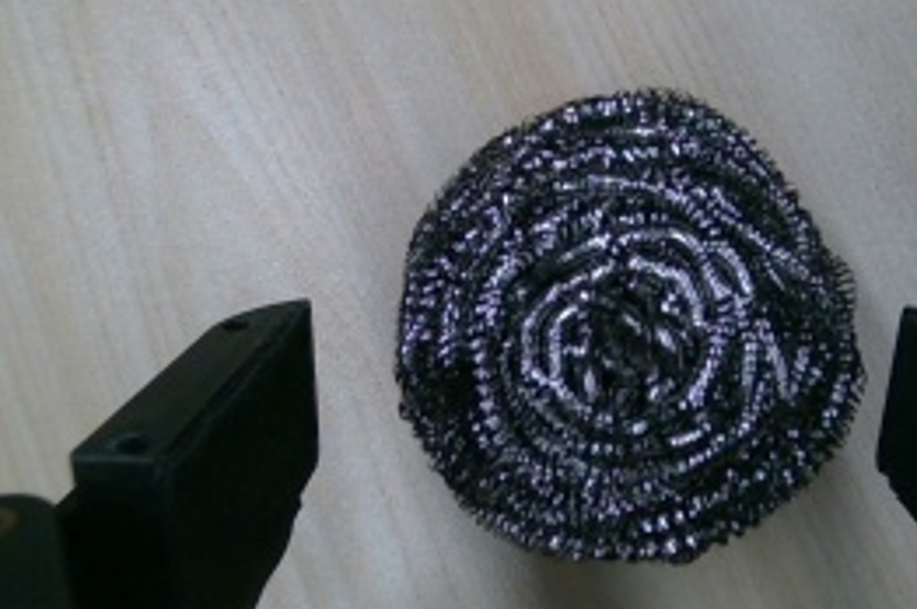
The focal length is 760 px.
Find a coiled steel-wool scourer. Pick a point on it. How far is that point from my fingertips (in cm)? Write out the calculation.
Where the fingertips would meet: pixel (584, 330), depth ~ 11.2 cm
Coiled steel-wool scourer: pixel (631, 376), depth ~ 8.6 cm
Ahead = object depth - fingertip depth = 8.6 - 11.2 = -2.6 cm
Right of the fingertips ~ 0.3 cm
Down from the fingertips ~ 0.4 cm
Straight-line distance = sqrt(ahead**2 + right**2 + down**2) = sqrt((-2.6)**2 + 0.3**2 + 0.4**2) = 2.6 cm
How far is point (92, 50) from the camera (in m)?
0.138
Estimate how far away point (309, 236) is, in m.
0.132
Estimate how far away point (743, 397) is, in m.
0.085
